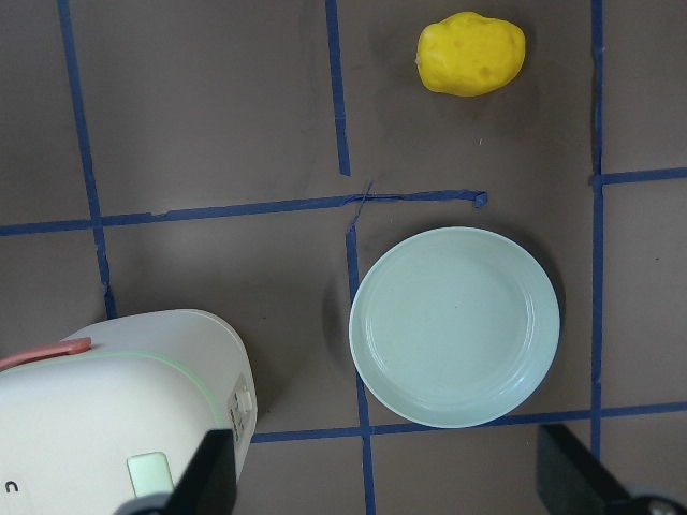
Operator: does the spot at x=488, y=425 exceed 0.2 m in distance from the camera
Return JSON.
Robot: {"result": true}
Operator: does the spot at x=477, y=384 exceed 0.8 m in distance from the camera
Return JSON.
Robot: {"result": false}
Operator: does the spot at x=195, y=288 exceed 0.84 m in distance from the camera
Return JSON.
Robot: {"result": false}
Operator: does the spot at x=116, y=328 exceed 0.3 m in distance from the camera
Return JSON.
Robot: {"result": true}
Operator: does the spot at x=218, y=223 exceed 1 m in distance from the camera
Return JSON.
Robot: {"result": false}
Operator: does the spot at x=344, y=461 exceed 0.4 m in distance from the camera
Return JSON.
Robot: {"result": true}
